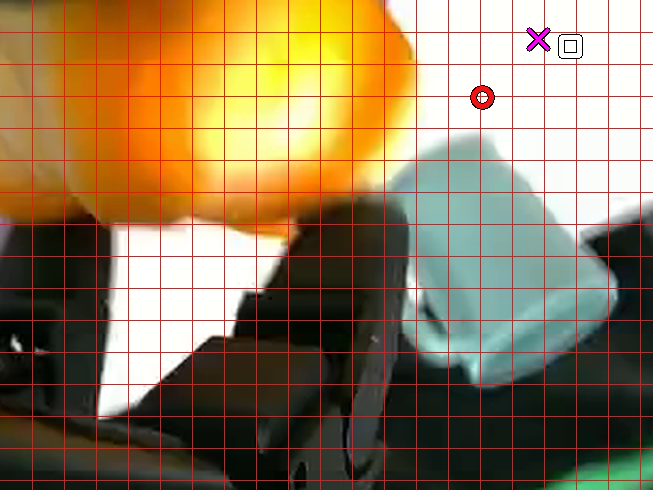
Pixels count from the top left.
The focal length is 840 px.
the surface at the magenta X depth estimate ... 14.5 in
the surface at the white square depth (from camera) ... 15.2 in
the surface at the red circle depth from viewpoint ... 15.1 in
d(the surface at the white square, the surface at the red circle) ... 1.8 in
